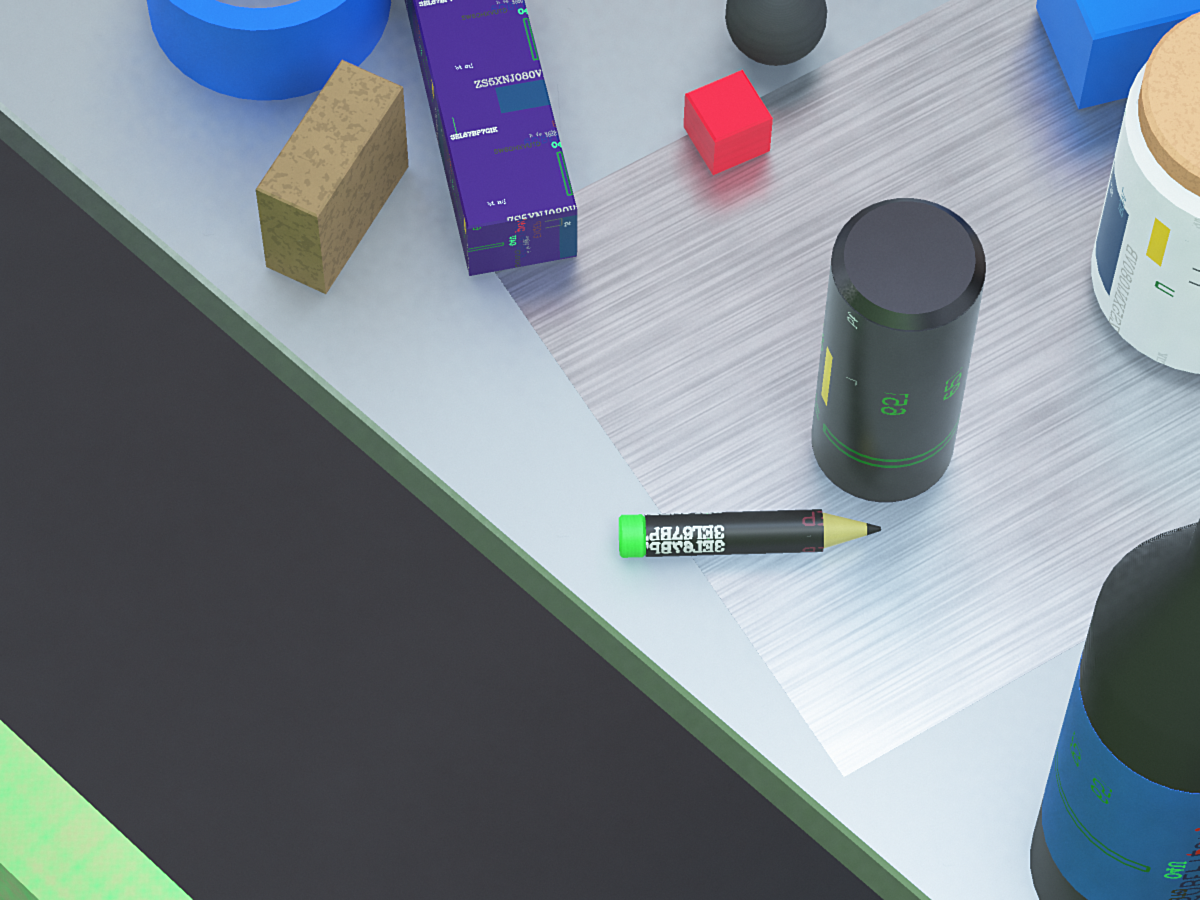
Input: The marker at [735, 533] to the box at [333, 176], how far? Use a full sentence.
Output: The distance from the marker at [735, 533] to the box at [333, 176] is 0.20 metres.
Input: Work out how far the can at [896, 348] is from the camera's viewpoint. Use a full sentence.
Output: As far as I can tell, the can at [896, 348] is 1.31 metres from the camera.
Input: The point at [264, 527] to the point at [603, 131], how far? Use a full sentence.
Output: Measured point to point, the point at [264, 527] and the point at [603, 131] are 0.96 metres apart.
